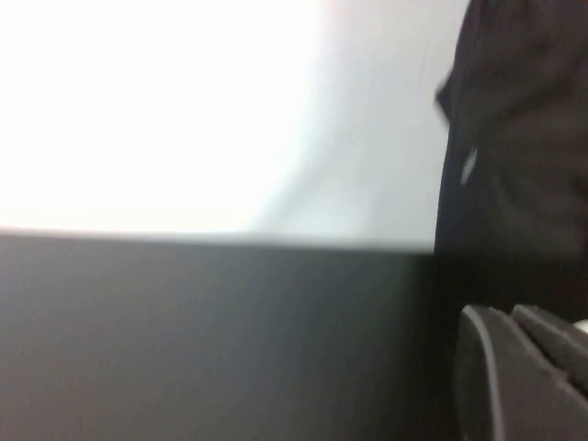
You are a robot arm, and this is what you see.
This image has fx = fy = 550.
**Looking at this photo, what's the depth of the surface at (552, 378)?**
80 mm

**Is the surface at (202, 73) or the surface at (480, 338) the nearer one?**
the surface at (480, 338)

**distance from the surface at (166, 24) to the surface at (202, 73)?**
51 mm

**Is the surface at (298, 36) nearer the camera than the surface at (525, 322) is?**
nope

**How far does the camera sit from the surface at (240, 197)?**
561 mm

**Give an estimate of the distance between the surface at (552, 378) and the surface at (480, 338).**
18 mm

